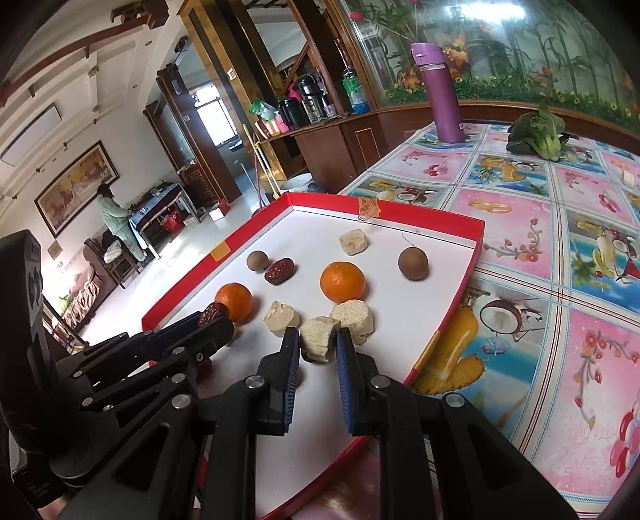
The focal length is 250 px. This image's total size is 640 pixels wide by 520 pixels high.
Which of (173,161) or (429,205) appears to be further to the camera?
(173,161)

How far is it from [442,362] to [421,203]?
0.682 feet

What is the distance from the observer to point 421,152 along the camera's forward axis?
398 millimetres

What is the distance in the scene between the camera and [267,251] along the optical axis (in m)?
0.288

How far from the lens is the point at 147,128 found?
10.847 ft

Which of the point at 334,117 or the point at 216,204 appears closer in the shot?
the point at 334,117

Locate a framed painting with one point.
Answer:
(76, 187)

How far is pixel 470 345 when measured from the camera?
133mm

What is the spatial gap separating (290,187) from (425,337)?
74.64 inches

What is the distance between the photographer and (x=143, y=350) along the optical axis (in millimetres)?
124

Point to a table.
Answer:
[540,224]

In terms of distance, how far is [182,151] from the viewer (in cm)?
360.3

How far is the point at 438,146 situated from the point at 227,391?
523 mm

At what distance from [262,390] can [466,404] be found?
68 millimetres

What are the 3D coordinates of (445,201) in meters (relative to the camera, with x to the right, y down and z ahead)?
(0.154, -0.083, 0.261)

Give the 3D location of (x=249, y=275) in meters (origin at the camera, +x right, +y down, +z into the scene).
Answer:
(-0.074, 0.005, 0.265)

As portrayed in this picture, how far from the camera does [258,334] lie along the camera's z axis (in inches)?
7.57

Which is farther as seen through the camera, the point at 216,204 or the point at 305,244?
the point at 216,204

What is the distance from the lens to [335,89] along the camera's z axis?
123.5 centimetres
